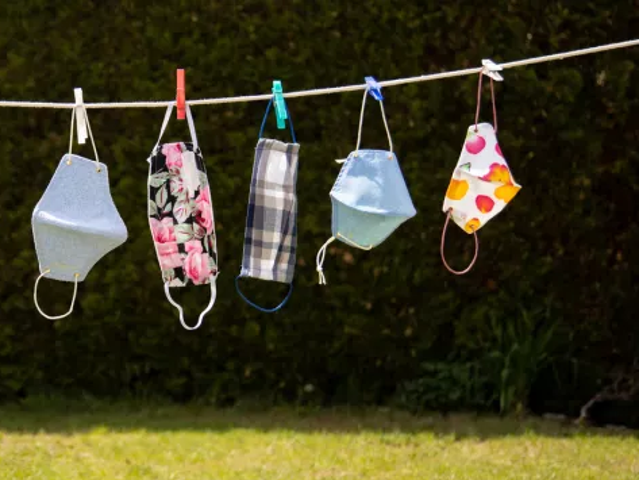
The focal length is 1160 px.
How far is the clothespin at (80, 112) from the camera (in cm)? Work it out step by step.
Edge pixels: (78, 87), (83, 144)
Physical size ≈ 18.3 cm
Size in pixels = √((83 - 78)² + (144 - 87)²) = 57 px
Distance from the camera = focal length × physical size / size in pixels = 1160 × 18.3 / 57 = 372.4 cm
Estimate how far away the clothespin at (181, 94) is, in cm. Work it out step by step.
Edge pixels: (180, 68), (181, 119)
Physical size ≈ 16.4 cm
Size in pixels = √((181 - 180)² + (119 - 68)²) = 51 px
Distance from the camera = focal length × physical size / size in pixels = 1160 × 16.4 / 51 = 373.0 cm
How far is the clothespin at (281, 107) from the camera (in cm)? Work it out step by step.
Edge pixels: (275, 79), (283, 129)
Physical size ≈ 15.8 cm
Size in pixels = √((283 - 275)² + (129 - 79)²) = 51 px
Distance from the camera = focal length × physical size / size in pixels = 1160 × 15.8 / 51 = 359.4 cm
